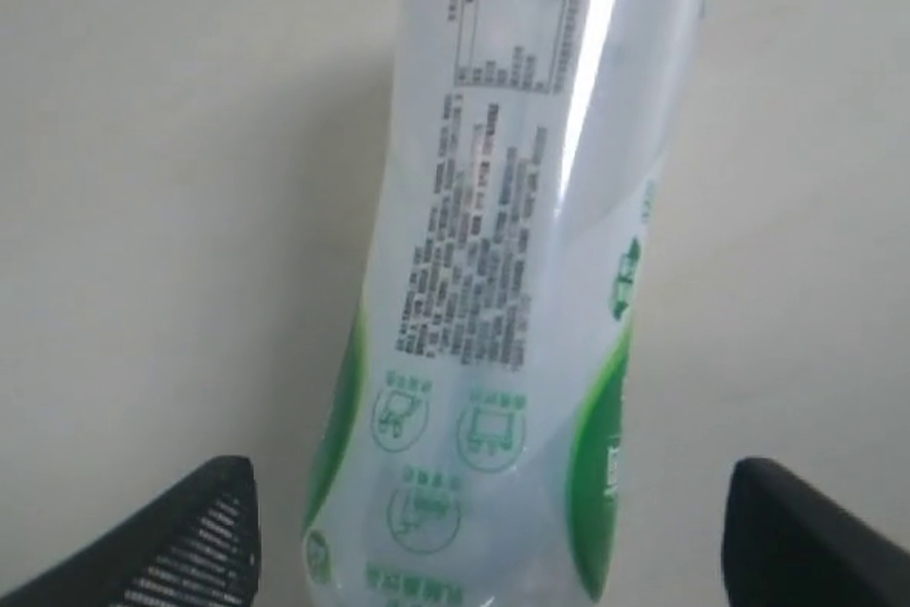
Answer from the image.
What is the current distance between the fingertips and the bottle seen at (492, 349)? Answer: Around 3 cm, I'd say.
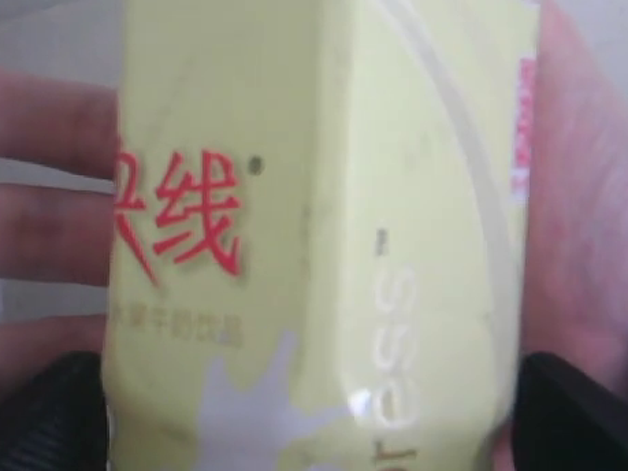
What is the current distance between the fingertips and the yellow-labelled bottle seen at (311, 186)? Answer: Around 6 cm, I'd say.
